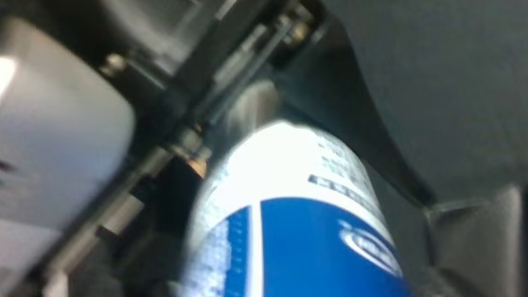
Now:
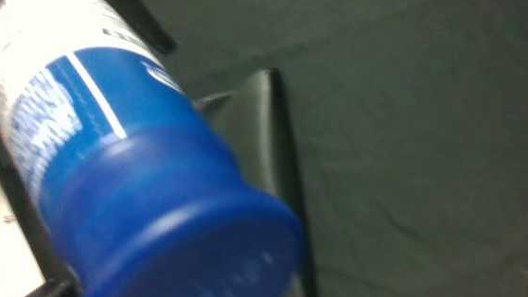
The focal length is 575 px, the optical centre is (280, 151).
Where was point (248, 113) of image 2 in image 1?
[492, 235]
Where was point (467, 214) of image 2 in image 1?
out of view
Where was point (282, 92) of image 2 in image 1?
out of view
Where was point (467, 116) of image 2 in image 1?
out of view
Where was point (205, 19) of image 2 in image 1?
[448, 120]
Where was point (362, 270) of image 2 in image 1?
out of view
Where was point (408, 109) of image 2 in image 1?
out of view
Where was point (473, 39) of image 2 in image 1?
out of view
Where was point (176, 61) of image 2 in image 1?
[411, 162]
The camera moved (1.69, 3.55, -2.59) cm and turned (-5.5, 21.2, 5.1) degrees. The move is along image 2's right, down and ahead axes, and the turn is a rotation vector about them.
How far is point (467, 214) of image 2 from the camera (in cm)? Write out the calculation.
Match in image 1: out of view, so can't triangulate
Depth ~ 40.8 cm
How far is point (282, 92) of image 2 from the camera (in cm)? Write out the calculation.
Match in image 1: out of view, so can't triangulate
Depth ~ 41.0 cm
